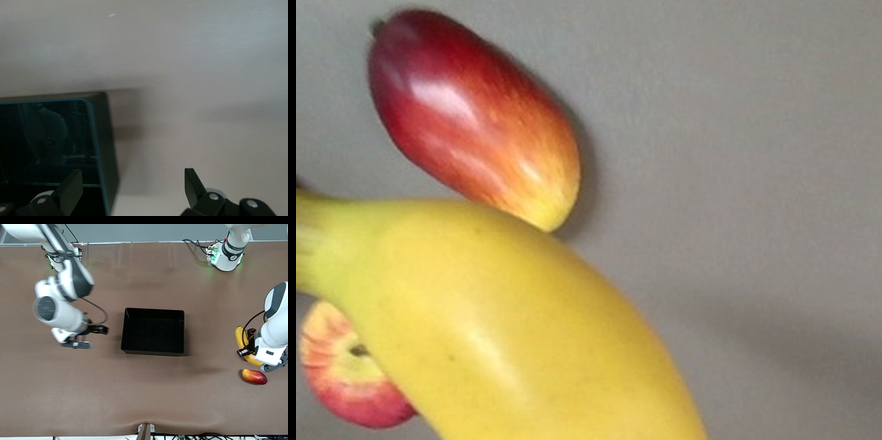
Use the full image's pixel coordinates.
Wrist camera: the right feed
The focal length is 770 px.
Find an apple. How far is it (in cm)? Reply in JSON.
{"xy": [352, 375], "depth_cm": 34.9}
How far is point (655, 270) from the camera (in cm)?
39.7
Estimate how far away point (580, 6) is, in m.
0.38
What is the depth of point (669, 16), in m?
0.38
